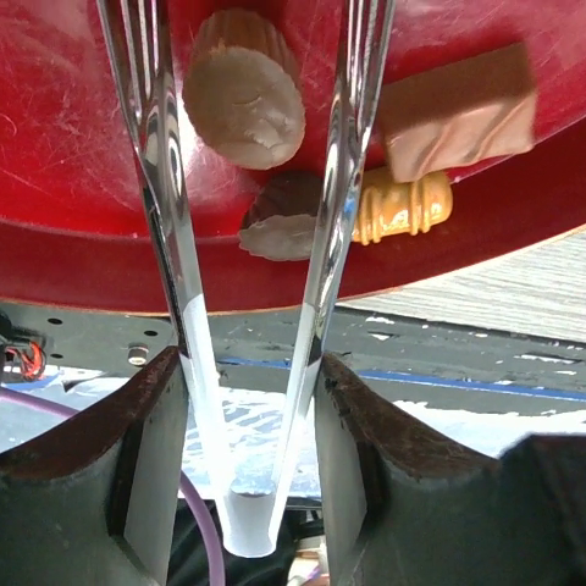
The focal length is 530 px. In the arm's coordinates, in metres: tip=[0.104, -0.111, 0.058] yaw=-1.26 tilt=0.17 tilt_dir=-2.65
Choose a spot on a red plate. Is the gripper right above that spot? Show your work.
Red plate: pixel (6, 219)
Spot straight below the gripper: (244, 225)
Error right in the image ≈ -0.077 m
Error up in the image ≈ 0.003 m
Image right, in the arm's axes = (cos(yaw), sin(yaw)) = (cos(-1.26), sin(-1.26)) = (0.306, -0.952)
Image up, in the arm's axes = (-sin(yaw), cos(yaw)) = (0.952, 0.306)
Move = error right * image right + error up * image up = -0.077 * (0.306, -0.952) + 0.003 * (0.952, 0.306) = (-0.021, 0.074) m
Goal = tip + move = (0.104, -0.111) + (-0.021, 0.074) = (0.083, -0.037) m
Distance to move = sqrt((-0.021)^2 + 0.074^2) = 0.077 m
Lined up (within 0.02 m)? 0.077 >= 0.02, so no
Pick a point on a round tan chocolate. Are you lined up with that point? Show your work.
Round tan chocolate: pixel (243, 103)
Spot straight below the gripper: (244, 225)
Error right in the image ≈ 0.001 m
Error up in the image ≈ 0.065 m
Image right, in the arm's axes = (cos(yaw), sin(yaw)) = (cos(-1.26), sin(-1.26)) = (0.306, -0.952)
Image up, in the arm's axes = (-sin(yaw), cos(yaw)) = (0.952, 0.306)
Move = error right * image right + error up * image up = 0.001 * (0.306, -0.952) + 0.065 * (0.952, 0.306) = (0.062, 0.019) m
Goal = tip + move = (0.104, -0.111) + (0.062, 0.019) = (0.166, -0.092) m
Distance to move = sqrt(0.062^2 + 0.019^2) = 0.065 m
Lined up (within 0.02 m)? 0.065 >= 0.02, so no
